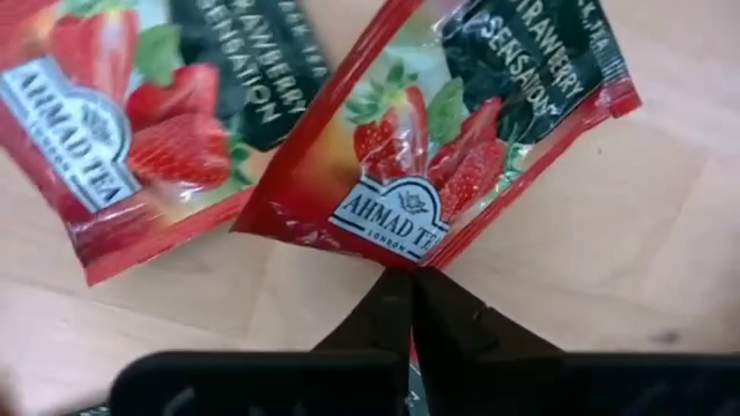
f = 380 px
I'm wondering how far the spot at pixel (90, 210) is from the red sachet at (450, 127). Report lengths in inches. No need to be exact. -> 3 inches
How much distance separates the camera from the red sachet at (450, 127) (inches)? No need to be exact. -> 3 inches
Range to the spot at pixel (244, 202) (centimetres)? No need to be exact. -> 9 centimetres
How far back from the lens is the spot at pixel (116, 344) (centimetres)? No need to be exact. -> 10 centimetres
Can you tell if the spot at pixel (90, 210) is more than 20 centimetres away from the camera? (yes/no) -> no
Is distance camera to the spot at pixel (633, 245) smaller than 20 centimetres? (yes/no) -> yes
